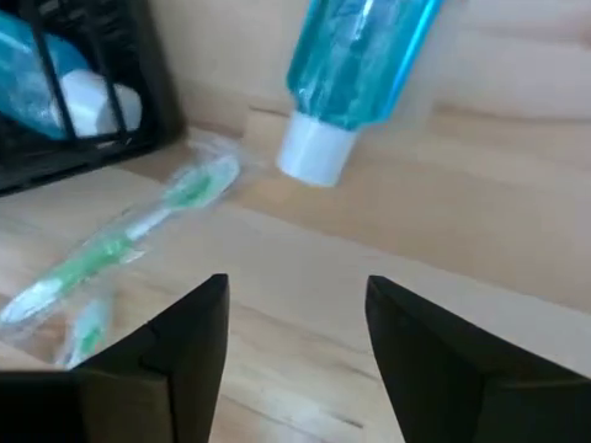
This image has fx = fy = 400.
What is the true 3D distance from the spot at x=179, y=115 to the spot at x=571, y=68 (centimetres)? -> 13.4 cm.
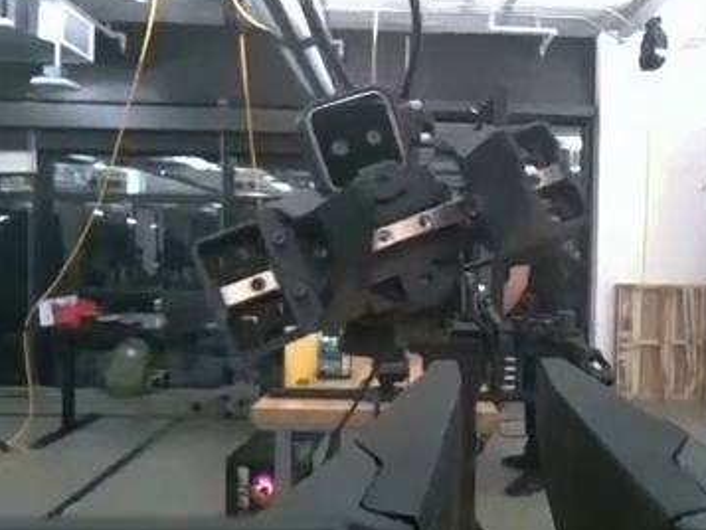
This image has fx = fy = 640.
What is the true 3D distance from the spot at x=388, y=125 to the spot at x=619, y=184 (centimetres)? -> 495.1 cm.
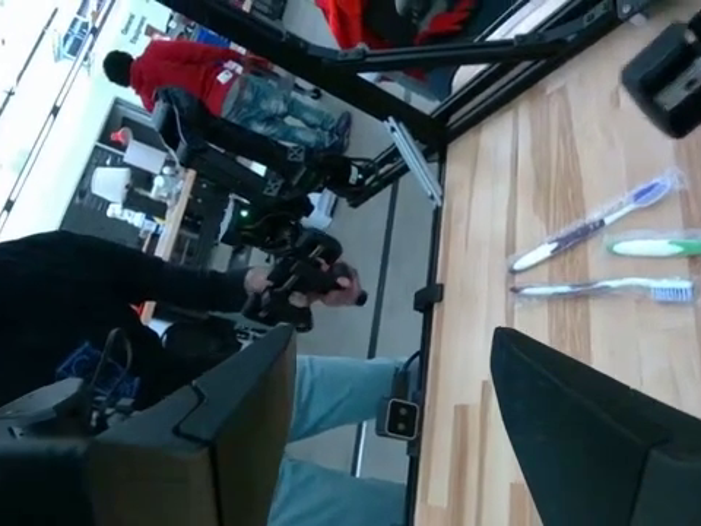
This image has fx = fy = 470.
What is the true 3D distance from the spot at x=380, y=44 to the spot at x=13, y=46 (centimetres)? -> 400.8 cm.
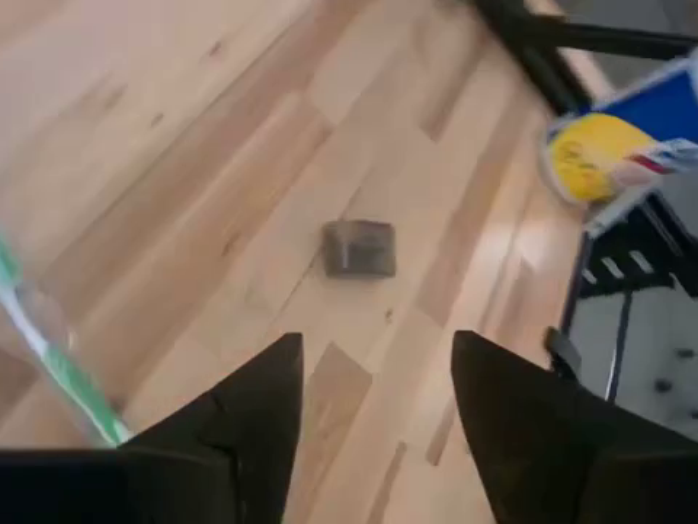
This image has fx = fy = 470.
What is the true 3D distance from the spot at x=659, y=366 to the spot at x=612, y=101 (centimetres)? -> 239.9 cm.
